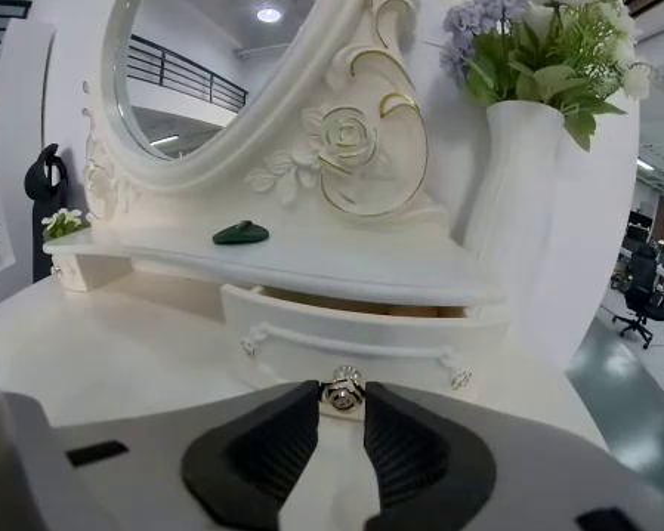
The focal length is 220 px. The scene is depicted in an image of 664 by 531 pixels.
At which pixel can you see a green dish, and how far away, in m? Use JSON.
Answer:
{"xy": [240, 234], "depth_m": 0.204}

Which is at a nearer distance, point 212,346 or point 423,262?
point 423,262

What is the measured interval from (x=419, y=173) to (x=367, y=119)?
0.078m

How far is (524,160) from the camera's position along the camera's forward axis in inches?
5.91

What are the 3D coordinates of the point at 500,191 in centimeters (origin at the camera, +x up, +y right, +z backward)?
(7.1, 15.5, -17.1)

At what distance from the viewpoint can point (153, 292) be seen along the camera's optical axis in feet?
0.949

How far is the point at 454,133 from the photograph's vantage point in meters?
0.214

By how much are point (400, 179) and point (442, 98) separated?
0.355 ft

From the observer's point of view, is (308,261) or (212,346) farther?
(212,346)

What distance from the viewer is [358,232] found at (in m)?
0.242

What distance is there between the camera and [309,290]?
13.6 cm

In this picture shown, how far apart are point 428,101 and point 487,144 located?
0.272 feet

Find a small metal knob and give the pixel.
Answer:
(342, 389)

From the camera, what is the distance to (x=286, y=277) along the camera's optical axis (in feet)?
0.462

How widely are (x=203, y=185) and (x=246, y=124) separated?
0.326 ft

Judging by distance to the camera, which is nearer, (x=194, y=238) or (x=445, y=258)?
(x=445, y=258)

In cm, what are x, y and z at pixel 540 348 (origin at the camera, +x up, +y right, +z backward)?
(-9.8, 25.2, -19.6)

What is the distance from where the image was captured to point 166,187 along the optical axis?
278mm

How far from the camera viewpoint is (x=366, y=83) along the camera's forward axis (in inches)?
7.60
